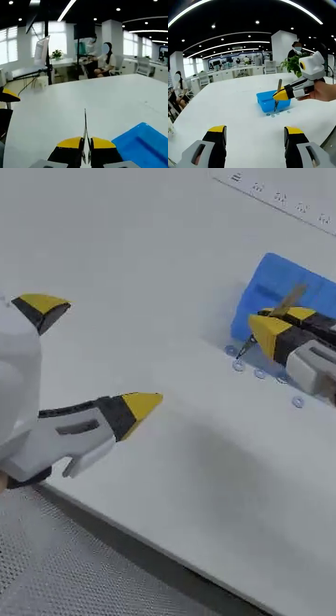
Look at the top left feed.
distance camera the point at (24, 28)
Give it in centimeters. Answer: 335.0cm
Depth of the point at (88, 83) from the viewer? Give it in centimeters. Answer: 69.2cm
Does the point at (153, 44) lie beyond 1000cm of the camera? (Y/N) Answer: N
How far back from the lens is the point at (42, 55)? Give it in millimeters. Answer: 691mm
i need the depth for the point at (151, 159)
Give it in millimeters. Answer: 143mm
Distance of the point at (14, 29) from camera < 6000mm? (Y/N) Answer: Y
